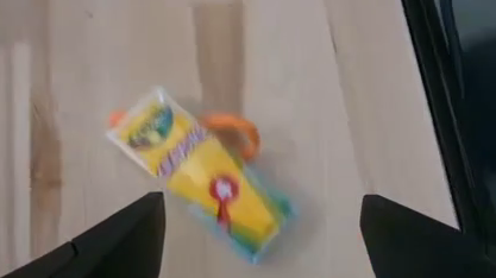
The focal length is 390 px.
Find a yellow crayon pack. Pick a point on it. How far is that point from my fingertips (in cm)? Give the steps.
Where the fingertips would meet: pixel (262, 215), depth ≈ 11.0 cm
Yellow crayon pack: pixel (199, 174), depth ≈ 19.2 cm
Ahead = object depth − fingertip depth = 19.2 − 11.0 = 8.2 cm
Right of the fingertips ≈ -2.4 cm
Down from the fingertips ≈ -0.6 cm
Distance = √(ahead² + right² + down²) = √(8.2² + (-2.4)² + (-0.6)²) = 8.6 cm
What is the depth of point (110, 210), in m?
0.200
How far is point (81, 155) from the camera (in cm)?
20.5
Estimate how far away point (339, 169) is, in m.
0.215
